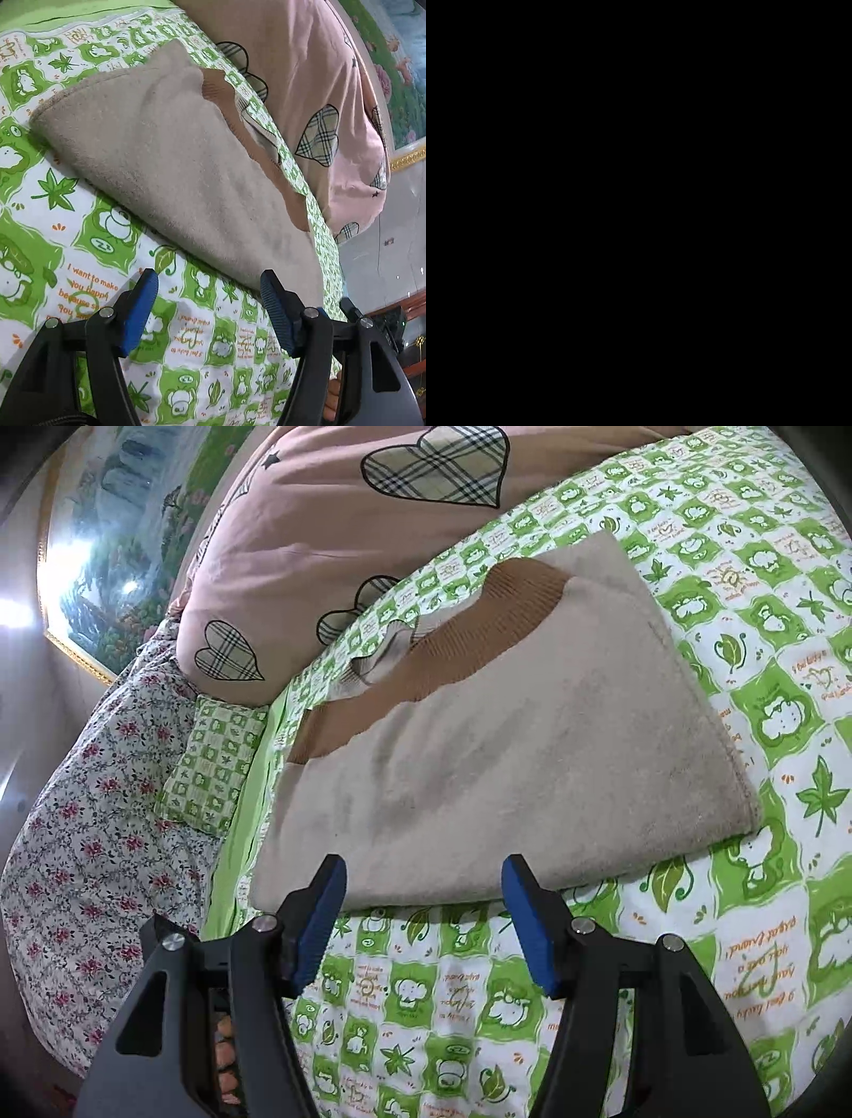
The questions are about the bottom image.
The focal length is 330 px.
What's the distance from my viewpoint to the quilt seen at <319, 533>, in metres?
Its depth is about 0.388 metres.
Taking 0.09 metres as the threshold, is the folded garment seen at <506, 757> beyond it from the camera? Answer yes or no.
yes
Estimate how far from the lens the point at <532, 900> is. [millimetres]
Looks like 89 millimetres.
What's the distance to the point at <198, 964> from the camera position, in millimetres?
I'd say 61 millimetres.
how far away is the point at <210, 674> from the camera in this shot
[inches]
Roughly 26.4 inches from the viewpoint.
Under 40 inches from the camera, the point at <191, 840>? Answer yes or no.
yes
